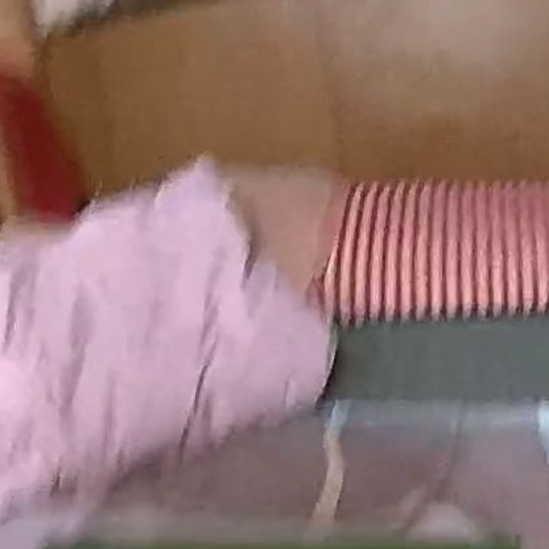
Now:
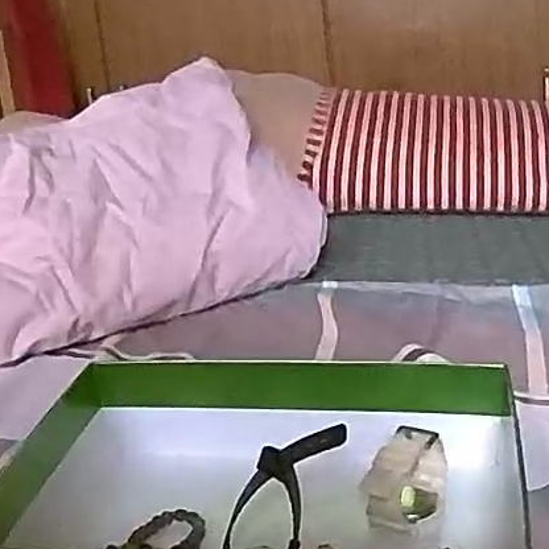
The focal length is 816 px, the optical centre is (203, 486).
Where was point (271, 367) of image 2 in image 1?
[252, 547]
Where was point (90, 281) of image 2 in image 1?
[72, 428]
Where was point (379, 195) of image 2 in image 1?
[397, 303]
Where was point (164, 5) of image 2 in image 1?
[167, 103]
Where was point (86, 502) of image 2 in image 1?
out of view
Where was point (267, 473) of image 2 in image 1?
out of view
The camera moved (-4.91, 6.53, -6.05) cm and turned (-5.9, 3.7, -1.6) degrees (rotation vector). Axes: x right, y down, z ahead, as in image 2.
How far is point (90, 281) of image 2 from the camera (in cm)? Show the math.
In image 1: (72, 428)
Lens distortion: too large to triangulate
Depth by eye ≈ 72.8 cm
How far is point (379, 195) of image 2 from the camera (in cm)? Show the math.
In image 1: (397, 303)
Lens distortion: too large to triangulate
Depth by eye ≈ 102.6 cm
